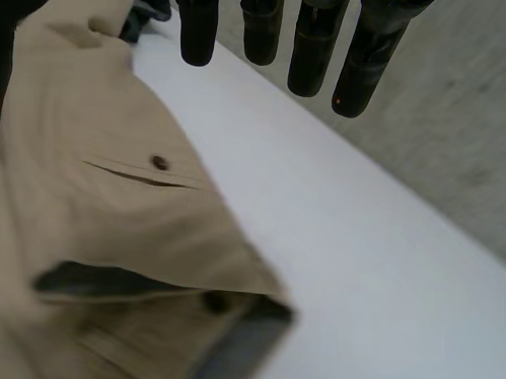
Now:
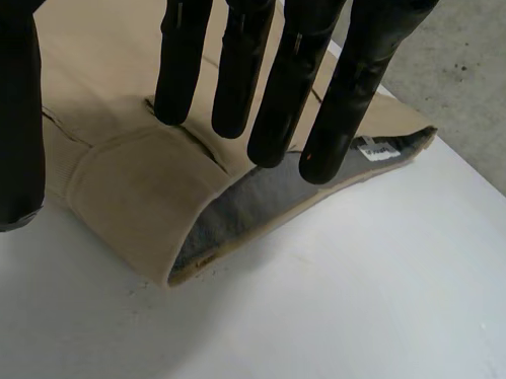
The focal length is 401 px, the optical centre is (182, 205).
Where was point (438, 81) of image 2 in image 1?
[457, 184]
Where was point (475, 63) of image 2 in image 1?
[490, 169]
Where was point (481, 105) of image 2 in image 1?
[501, 206]
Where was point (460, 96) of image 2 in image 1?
[481, 198]
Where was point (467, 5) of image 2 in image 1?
[475, 120]
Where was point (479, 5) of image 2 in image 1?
[486, 121]
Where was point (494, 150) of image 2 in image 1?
out of view
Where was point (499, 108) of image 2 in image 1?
out of view
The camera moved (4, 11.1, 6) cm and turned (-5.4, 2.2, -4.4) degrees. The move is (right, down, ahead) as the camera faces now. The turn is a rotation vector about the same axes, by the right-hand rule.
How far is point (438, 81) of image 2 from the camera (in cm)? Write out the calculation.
Same point in image 1: (457, 184)
Lens distortion: small
Without the rotation = (457, 184) rotated by (5.4, -2.2, 4.4) degrees = (439, 167)
Shift in y = 167 - 81 = 86 px
Pixels from centre = 167 - 205 = -38 px
Depth = (focal length * move down - pixels from centre * move ahead) / shift = (401 * 11.1 - (-38) * 6) / 86 = (4451.1 - (-228)) / 86 = 4679.1 / 86 = 54.4 cm
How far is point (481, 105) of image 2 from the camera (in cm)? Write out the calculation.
Same point in image 1: (501, 206)
Lens distortion: too large to triangulate
Depth ≈ 51.0 cm
